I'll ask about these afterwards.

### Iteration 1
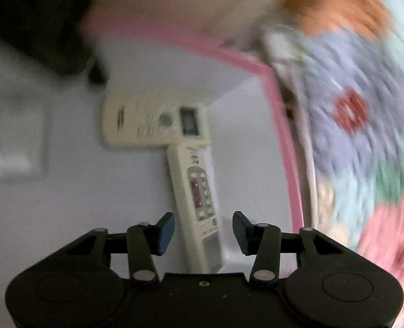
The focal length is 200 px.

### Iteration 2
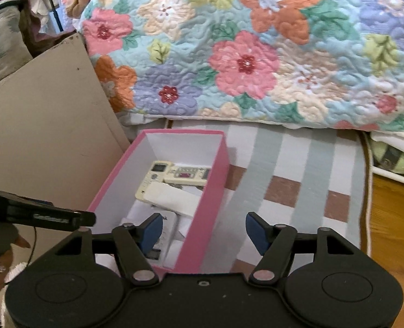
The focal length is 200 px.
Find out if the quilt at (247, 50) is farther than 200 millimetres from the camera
Yep

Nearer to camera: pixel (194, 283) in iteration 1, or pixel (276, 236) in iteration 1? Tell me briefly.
That's pixel (194, 283) in iteration 1.

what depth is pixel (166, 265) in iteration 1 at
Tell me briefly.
Estimated at 190 millimetres.

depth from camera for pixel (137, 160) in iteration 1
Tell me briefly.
196 millimetres from the camera.

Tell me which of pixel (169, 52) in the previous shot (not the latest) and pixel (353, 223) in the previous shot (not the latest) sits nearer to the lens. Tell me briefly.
Closer: pixel (169, 52) in the previous shot (not the latest)

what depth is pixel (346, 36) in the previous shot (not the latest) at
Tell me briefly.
It's 132 millimetres away.

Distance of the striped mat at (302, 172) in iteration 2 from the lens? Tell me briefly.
413 millimetres or so.

